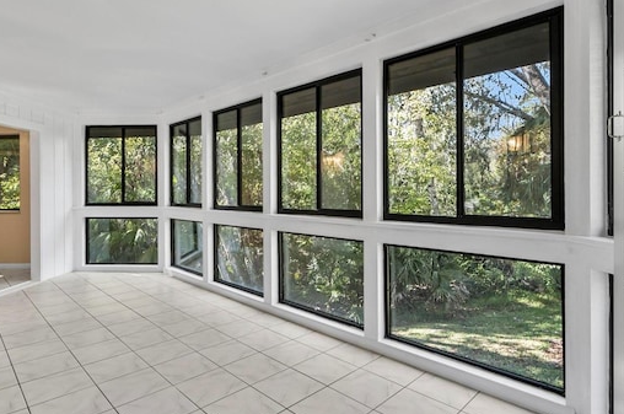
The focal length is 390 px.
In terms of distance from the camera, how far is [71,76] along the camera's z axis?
170 inches

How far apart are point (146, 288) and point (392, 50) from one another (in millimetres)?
4526

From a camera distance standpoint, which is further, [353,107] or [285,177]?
[285,177]

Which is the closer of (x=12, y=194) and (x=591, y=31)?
(x=591, y=31)

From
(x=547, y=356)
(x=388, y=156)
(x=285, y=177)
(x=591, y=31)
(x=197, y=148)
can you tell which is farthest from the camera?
(x=197, y=148)

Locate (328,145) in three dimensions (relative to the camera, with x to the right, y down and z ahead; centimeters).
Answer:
(16, -61, 385)

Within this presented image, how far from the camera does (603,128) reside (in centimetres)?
222

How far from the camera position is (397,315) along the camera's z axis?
11.1 feet

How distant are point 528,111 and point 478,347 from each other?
1716 millimetres

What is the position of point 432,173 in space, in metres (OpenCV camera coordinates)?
(0.94, -0.26, 3.07)

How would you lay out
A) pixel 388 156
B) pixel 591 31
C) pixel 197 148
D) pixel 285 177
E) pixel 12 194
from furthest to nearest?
pixel 12 194 > pixel 197 148 > pixel 285 177 > pixel 388 156 > pixel 591 31

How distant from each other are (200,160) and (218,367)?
10.8 ft

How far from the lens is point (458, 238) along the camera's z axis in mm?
2837

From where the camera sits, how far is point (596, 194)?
2.24m

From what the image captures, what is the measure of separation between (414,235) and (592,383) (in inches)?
53.3

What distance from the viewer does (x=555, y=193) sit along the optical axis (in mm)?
2442

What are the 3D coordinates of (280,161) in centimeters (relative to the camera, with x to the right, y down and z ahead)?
(-36, -51, 435)

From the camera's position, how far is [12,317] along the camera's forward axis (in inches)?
168

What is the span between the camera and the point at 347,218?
366cm

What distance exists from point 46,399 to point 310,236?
98.8 inches

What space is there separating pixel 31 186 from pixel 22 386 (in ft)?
13.3

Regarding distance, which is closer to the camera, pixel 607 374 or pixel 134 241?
pixel 607 374

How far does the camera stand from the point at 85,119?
6288 millimetres
